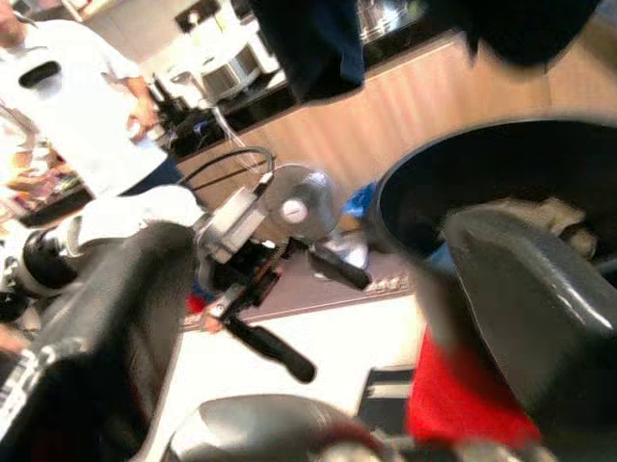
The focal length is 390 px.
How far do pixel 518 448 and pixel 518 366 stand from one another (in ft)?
0.07

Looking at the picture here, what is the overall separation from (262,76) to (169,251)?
1337 millimetres

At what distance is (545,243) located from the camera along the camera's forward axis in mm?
68

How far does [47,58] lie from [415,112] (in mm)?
1081

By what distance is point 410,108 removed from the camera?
3.791ft

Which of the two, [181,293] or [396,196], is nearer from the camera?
[181,293]

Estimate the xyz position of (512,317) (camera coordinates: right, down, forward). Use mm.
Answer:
(40, 18, 76)

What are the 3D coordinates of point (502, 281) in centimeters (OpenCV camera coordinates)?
(3.8, 1.1, 7.6)

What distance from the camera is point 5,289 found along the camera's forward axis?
348mm

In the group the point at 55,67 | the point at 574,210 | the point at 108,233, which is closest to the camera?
the point at 108,233

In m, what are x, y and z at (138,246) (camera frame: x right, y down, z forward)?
(-0.034, 0.004, 0.077)

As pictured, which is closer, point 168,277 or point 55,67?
point 168,277

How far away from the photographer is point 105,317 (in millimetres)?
60

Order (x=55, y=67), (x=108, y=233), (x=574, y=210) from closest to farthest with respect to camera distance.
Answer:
(x=108, y=233) < (x=574, y=210) < (x=55, y=67)

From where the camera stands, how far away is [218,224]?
0.29 meters

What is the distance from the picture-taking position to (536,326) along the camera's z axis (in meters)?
0.07

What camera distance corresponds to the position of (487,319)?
0.09 metres

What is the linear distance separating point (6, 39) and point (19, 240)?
3.425 feet

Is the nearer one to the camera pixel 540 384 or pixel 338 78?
pixel 540 384

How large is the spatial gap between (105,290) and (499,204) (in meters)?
0.53

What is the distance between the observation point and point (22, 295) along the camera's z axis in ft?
1.16

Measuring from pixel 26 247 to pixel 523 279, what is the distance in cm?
40.6

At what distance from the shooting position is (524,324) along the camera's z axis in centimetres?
7.2
